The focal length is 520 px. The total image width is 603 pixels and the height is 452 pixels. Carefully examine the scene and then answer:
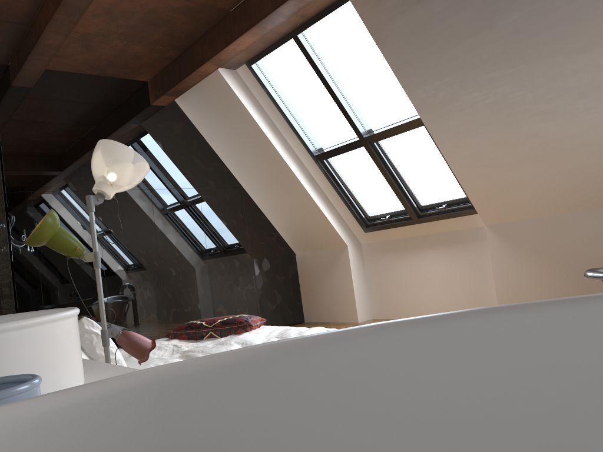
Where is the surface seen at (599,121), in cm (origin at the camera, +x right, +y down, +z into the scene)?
(226, -79, 396)

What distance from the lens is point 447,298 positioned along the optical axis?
5.99 metres

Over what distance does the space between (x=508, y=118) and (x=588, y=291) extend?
5.51 ft

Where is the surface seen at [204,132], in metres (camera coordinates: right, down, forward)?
(-1.28, -1.23, 6.83)

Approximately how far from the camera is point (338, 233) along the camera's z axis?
22.1 ft

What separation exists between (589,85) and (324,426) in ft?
14.2

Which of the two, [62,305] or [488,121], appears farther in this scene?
[62,305]

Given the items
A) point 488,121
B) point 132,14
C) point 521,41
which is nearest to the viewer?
point 521,41

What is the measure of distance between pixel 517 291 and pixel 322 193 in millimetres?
2630

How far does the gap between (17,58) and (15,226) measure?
5.54 feet

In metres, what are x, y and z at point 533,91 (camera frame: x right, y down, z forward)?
(1.81, -1.05, 4.08)

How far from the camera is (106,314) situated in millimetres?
5816

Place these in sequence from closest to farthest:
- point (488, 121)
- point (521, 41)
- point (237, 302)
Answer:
point (521, 41)
point (488, 121)
point (237, 302)

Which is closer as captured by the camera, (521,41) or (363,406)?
(363,406)

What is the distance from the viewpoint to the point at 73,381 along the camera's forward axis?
0.77m

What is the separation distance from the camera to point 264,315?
7.15 meters

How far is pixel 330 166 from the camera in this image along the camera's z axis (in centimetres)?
635

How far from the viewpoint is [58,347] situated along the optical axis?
741 mm

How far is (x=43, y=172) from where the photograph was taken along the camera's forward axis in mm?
5600

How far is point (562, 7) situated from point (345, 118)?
2.43 m

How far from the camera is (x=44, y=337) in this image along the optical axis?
717 mm

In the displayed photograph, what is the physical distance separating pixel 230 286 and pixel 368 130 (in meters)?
2.76

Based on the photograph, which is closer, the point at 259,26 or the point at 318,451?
the point at 318,451
